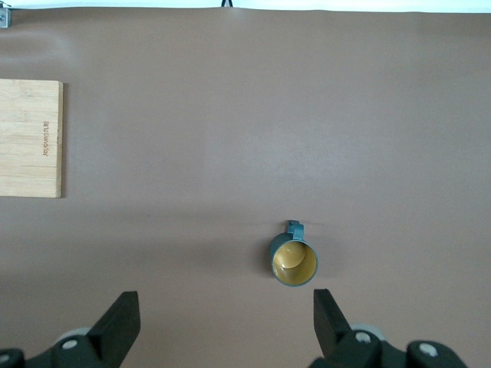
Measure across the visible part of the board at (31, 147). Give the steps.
Real size ~ 23.2 cm
Endpoints: (31, 80), (31, 196)
Size in pixels = 196 - 80 = 116 px
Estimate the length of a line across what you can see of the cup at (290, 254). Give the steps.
Real size ~ 10.5 cm
Endpoints: (281, 233), (304, 284)
Size in pixels = sqrt((304 - 281)**2 + (284 - 233)**2) = 56 px
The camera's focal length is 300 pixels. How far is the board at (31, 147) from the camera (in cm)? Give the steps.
Depth = focal length * real size / size in pixels = 300 * 23.2 / 116 = 60.0 cm
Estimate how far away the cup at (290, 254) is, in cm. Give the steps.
Depth = focal length * real size / size in pixels = 300 * 10.5 / 56 = 56.2 cm
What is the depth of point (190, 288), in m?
0.61
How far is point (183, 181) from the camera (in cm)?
60.5
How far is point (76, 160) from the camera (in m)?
0.61
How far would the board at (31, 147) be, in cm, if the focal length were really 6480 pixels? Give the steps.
Depth = focal length * real size / size in pixels = 6480 * 23.2 / 116 = 1296.0 cm
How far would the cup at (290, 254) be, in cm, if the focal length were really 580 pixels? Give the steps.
Depth = focal length * real size / size in pixels = 580 * 10.5 / 56 = 108.8 cm
